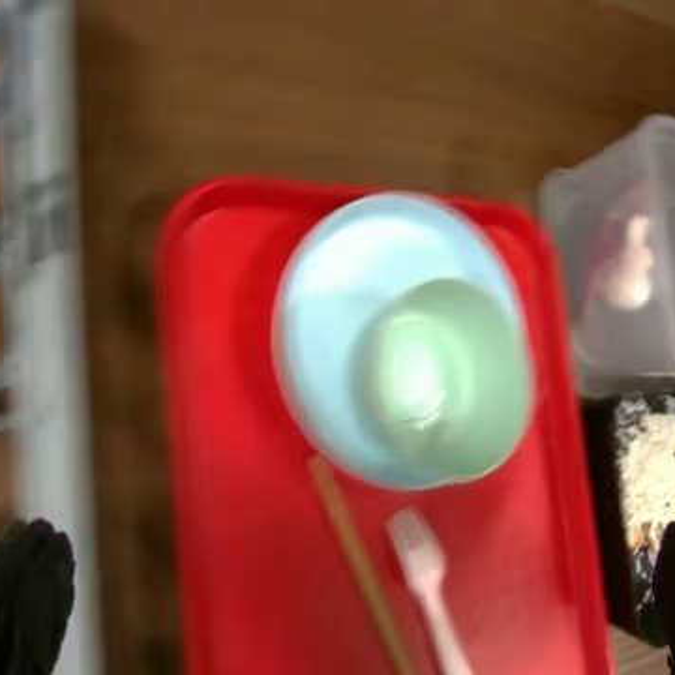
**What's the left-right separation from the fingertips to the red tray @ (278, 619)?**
47 millimeters left

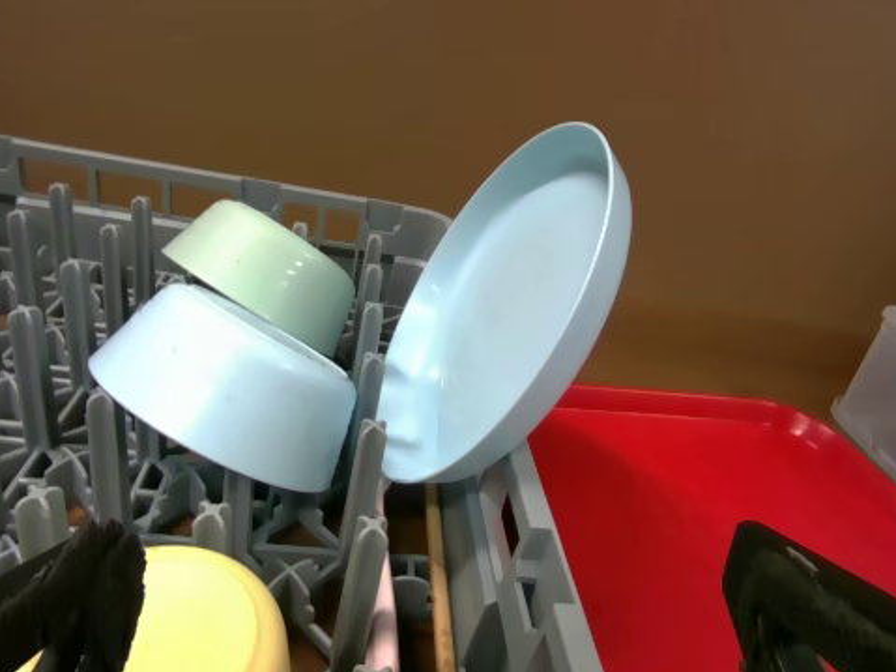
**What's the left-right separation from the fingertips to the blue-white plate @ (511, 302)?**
39 millimeters right

